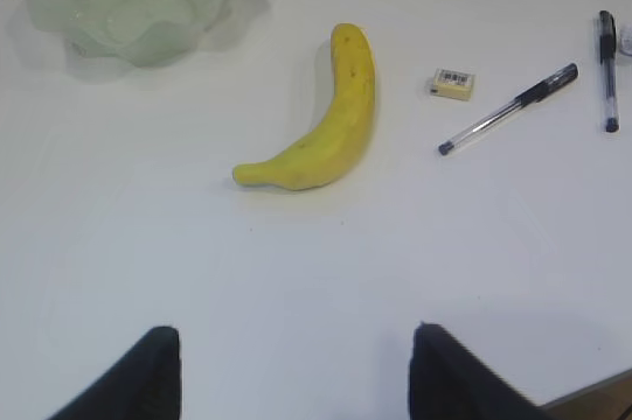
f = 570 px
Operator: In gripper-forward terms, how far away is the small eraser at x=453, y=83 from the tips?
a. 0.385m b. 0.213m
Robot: a. 0.385m
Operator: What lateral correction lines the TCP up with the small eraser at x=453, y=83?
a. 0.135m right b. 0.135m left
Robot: a. 0.135m right
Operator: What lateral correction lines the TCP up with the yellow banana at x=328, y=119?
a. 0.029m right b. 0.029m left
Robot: a. 0.029m right
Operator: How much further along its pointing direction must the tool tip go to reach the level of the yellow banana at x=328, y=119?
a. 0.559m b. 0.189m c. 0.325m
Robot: c. 0.325m
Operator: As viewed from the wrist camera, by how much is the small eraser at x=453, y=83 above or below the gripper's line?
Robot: 0.003m up.
